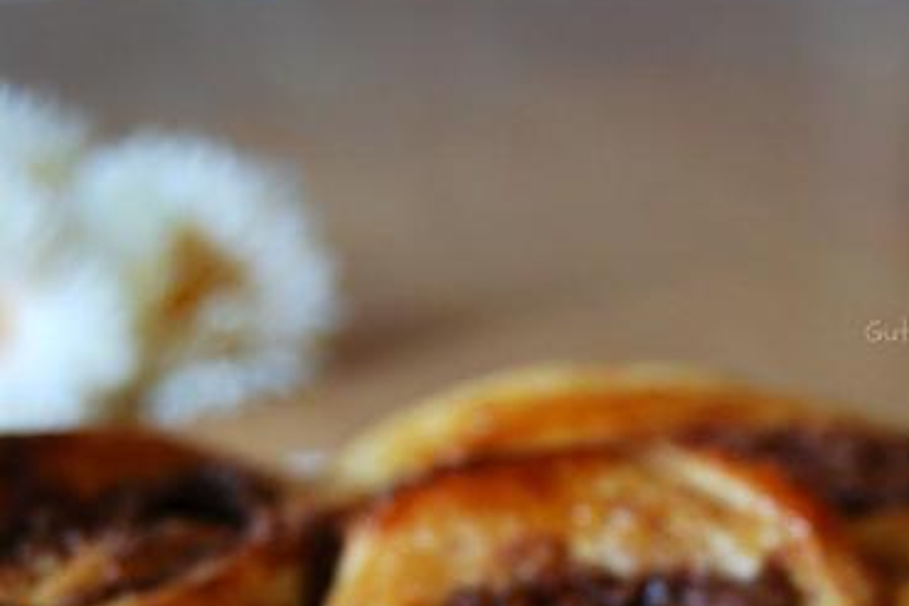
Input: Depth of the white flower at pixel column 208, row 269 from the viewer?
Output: Roughly 539 millimeters.
